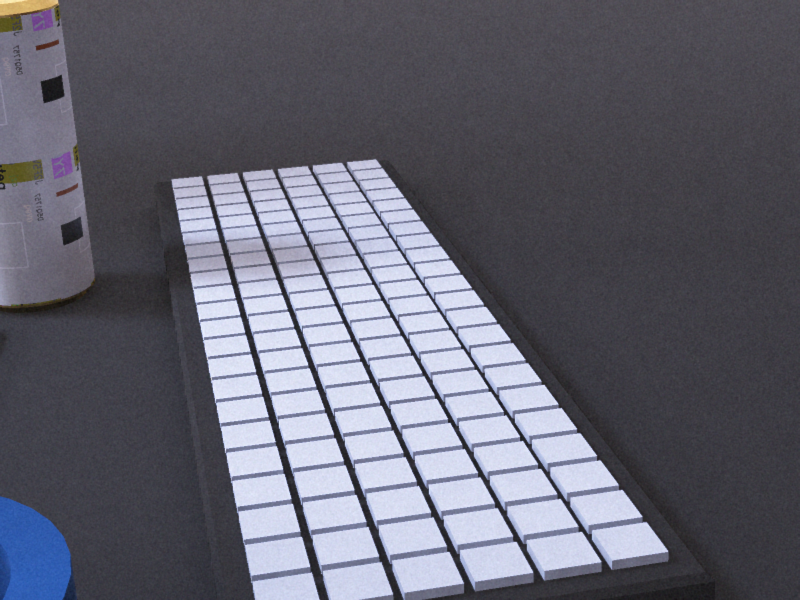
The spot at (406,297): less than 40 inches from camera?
yep
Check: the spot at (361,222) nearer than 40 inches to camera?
yep
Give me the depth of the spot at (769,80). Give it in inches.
37.8 inches
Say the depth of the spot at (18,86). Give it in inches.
22.2 inches
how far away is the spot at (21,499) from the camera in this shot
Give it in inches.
17.6 inches
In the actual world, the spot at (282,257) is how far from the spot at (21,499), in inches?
7.6 inches
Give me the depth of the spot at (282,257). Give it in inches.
23.8 inches
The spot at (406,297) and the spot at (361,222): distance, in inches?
3.9 inches
